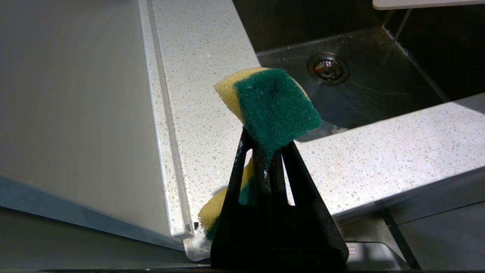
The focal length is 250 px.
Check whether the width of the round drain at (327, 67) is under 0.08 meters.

No

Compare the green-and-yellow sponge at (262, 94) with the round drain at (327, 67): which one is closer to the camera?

The green-and-yellow sponge

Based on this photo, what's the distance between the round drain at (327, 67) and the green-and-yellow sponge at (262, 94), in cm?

68.0 centimeters

